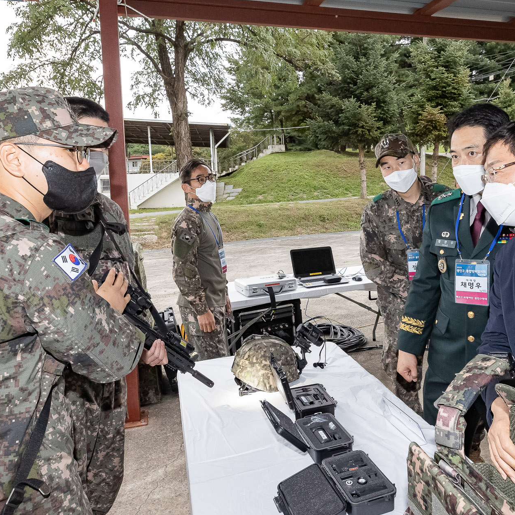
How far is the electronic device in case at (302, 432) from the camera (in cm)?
189.0
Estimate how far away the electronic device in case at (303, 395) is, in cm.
218.8
